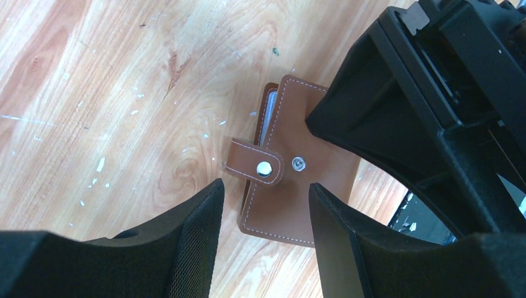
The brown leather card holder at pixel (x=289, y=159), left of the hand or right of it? Right.
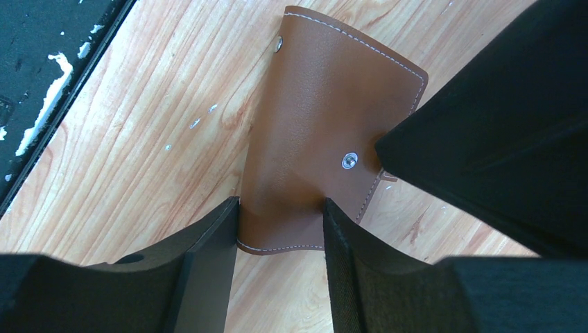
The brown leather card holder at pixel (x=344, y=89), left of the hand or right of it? Right.
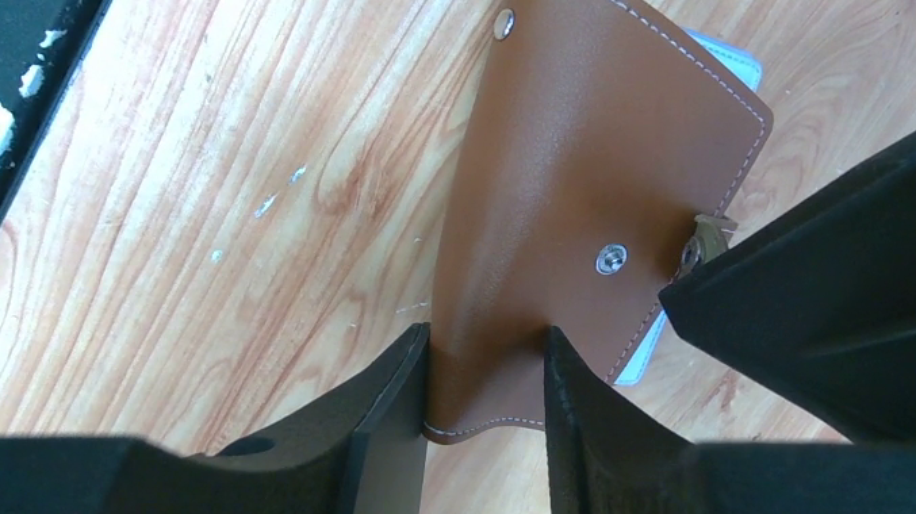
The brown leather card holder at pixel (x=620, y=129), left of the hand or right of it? Right.
